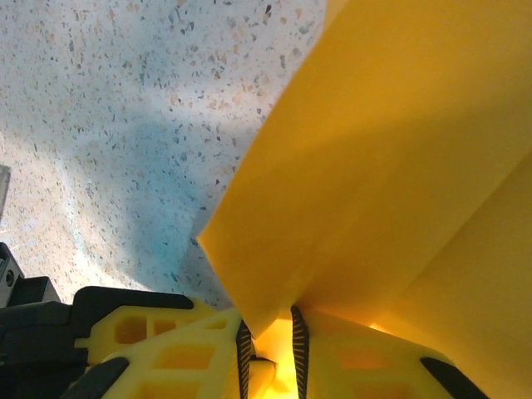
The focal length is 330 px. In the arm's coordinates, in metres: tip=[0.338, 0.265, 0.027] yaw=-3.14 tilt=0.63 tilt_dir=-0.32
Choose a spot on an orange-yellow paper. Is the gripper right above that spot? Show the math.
Orange-yellow paper: at (400, 125)
Spot straight below the gripper: (272, 323)
Error right in the picture ≈ 0.029 m
Error up in the picture ≈ 0.055 m
Picture right, in the arm's axes = (cos(yaw), sin(yaw)) = (cos(-3.14), sin(-3.14)) = (-1.000, -0.002)
Picture up, in the arm's axes = (-sin(yaw), cos(yaw)) = (0.002, -1.000)
Move = error right × picture right + error up × picture up = 0.029 × (-1.000, -0.002) + 0.055 × (0.002, -1.000) = (-0.029, -0.055) m
Goal = tip + move = (0.338, 0.265) + (-0.029, -0.055) = (0.309, 0.210) m
Length of the move = √((-0.029)² + (-0.055)²) = 0.062 m
Lined up (within 0.02 m)? 0.062 ≥ 0.02, so no
